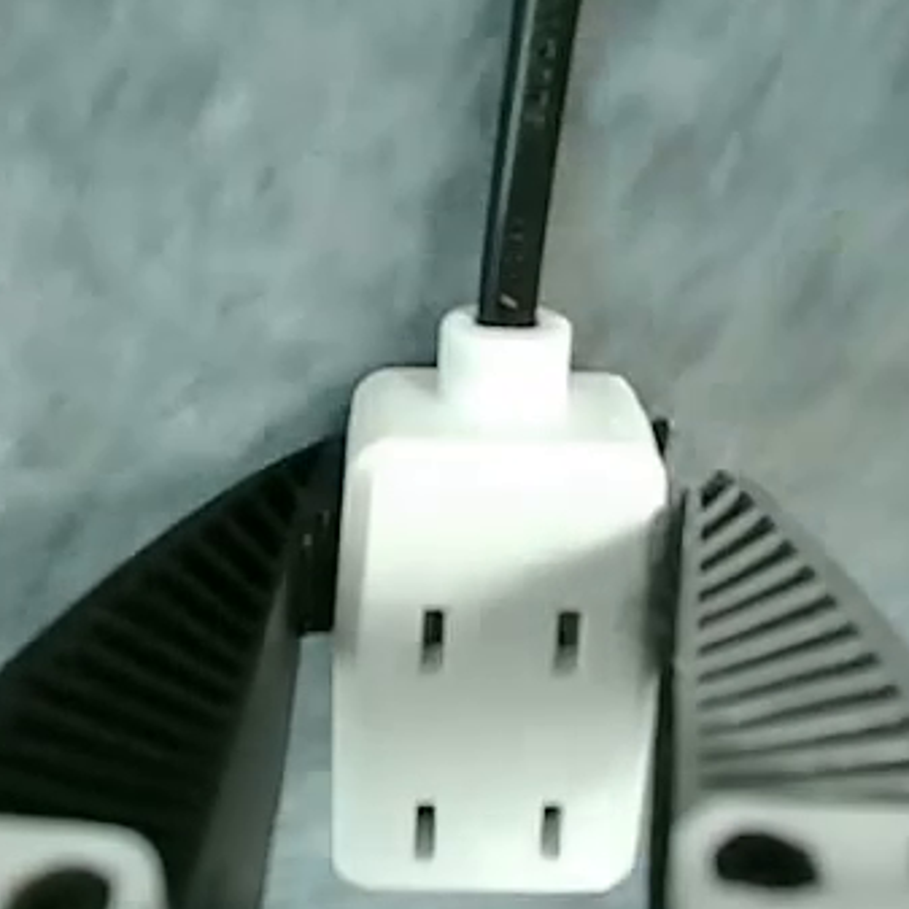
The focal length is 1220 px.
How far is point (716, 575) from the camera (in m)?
0.10
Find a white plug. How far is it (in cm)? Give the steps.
Location: (505, 497)
Endpoints: (339, 594), (646, 612)
Span in the image = √((646 - 339)² + (612 - 594)²) = 308 px
Physical span ≈ 2.8 cm
Distance from the camera = focal length · physical span / span in the image = 1220 · 2.8 / 308 = 11.1 cm
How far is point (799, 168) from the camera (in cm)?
11.5
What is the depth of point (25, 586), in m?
0.12
